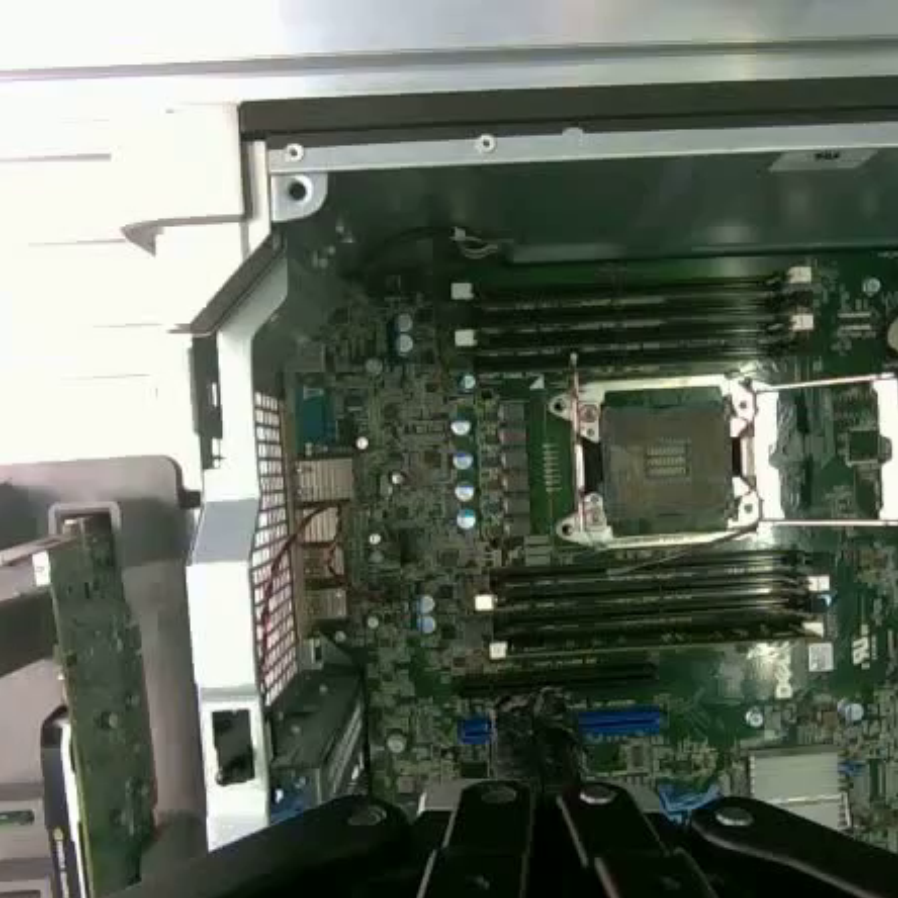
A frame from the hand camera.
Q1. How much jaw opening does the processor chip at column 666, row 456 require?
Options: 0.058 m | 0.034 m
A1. 0.058 m

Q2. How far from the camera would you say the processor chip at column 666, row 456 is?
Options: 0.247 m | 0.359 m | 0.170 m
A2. 0.359 m

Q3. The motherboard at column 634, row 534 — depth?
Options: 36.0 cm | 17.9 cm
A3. 36.0 cm

